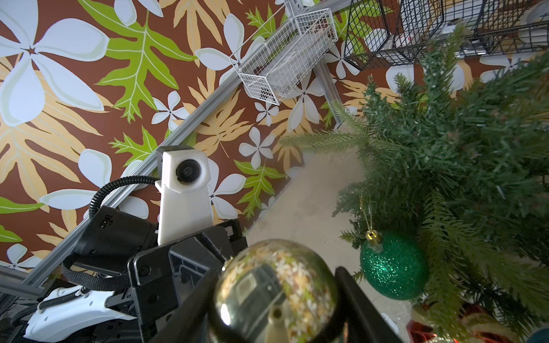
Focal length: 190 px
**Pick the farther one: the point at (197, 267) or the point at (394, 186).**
The point at (394, 186)

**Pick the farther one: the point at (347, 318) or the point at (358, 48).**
The point at (358, 48)

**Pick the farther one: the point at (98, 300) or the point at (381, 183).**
The point at (98, 300)

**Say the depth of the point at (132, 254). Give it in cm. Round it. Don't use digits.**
Twenty-one centimetres

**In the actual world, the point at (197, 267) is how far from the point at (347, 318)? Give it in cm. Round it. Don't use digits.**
Eleven centimetres

